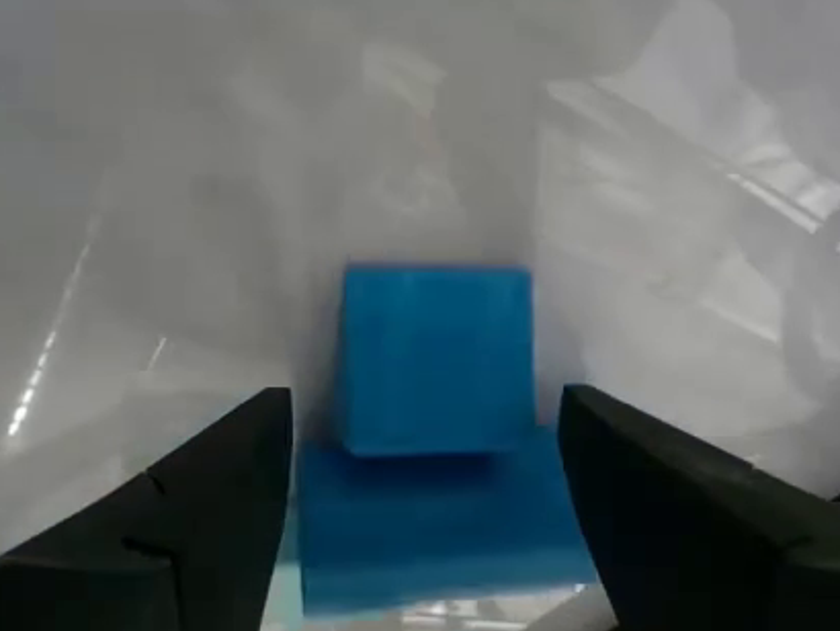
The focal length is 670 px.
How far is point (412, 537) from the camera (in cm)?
10.7
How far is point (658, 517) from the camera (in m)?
0.08
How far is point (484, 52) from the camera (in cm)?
8.9
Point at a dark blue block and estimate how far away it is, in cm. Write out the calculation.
Pixel: (435, 357)
Endpoints: (433, 265), (433, 455)
Span in pixels = 455 - 265 = 190 px
True span ≈ 3.1 cm
Distance from the camera = focal length × true span / span in pixels = 670 × 3.1 / 190 = 10.9 cm
